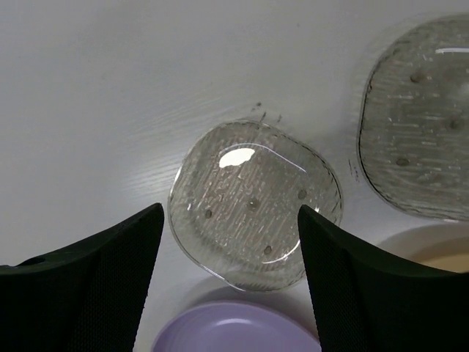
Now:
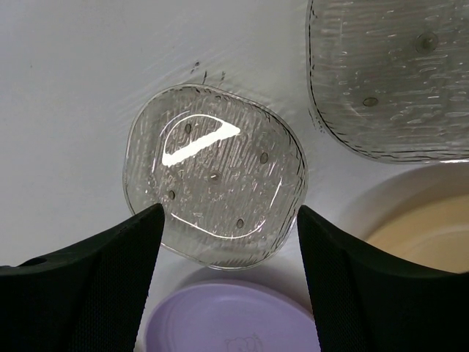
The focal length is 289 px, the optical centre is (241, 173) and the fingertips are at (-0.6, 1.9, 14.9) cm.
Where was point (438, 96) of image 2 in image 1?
[459, 167]
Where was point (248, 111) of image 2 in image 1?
[297, 151]
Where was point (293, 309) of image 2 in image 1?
[302, 332]
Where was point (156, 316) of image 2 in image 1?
[166, 332]
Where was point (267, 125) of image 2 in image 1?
[311, 166]
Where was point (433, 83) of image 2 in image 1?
[456, 157]
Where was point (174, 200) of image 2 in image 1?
[210, 219]
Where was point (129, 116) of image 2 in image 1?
[186, 137]
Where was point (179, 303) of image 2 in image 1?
[191, 321]
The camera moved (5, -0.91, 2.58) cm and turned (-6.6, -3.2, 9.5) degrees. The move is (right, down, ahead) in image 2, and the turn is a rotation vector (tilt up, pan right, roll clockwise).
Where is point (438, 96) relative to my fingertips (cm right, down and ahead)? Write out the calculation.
Same point in image 1: (459, 167)
Lens distortion: small
Corrected for the turn = (459, 167) rotated by (6.6, 3.2, -9.5) degrees = (482, 93)
Shift in x = 482 - 438 = 44 px
Pixels from centre = 482 - 241 = 241 px
Depth = (focal length · move right - pixels from centre · move ahead) / shift = (289 · 5 - 241 · 2.58) / 44 = (1445 - 621.78) / 44 = 823.22 / 44 = 18.7 cm
Right of the camera ≈ 13.0 cm
Down from the camera ≈ -5.1 cm
Offset = (right, down, depth) - fingertips = (13.0, -5.1, 18.7) - (-0.6, 1.9, 14.9) = (13.6, -7.0, 3.8) cm
Between the fingers? no
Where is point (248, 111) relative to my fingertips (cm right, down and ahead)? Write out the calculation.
Same point in image 1: (297, 151)
Lens distortion: small
Corrected for the turn = (297, 151) rotated by (6.6, 3.2, -9.5) degrees = (308, 106)
Shift in x = 308 - 248 = 60 px
Pixels from centre = 308 - 241 = 67 px
Depth = (focal length · move right - pixels from centre · move ahead) / shift = (289 · 5 - 67 · 2.58) / 60 = (1445 - 172.86) / 60 = 1272.14 / 60 = 21.2 cm
Right of the camera = (x - centre x) · depth / focal length = (248 - 241) · 21.2 / 289 = 0.5 cm
Down from the camera = (y - centre y) · depth / focal length = (111 - 173) · 21.2 / 289 = -4.5 cm
Offset = (right, down, depth) - fingertips = (0.5, -4.5, 21.2) - (-0.6, 1.9, 14.9) = (1.1, -6.4, 6.3) cm
Between the fingers? no
